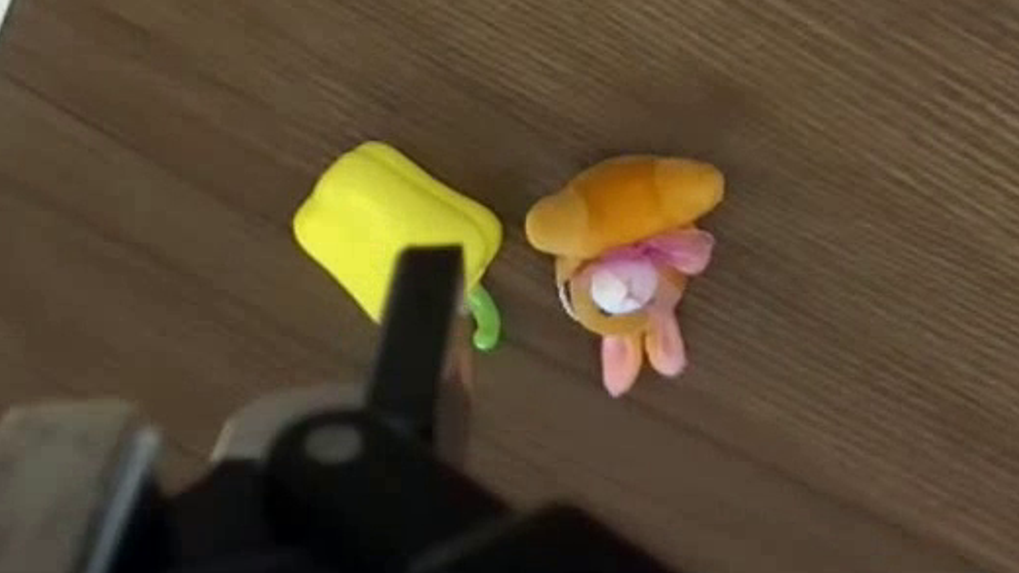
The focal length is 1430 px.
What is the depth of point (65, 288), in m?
0.521
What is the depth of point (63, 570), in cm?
9.5
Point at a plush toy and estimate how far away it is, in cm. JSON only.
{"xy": [624, 243], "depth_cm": 44.8}
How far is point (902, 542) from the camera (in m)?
0.483
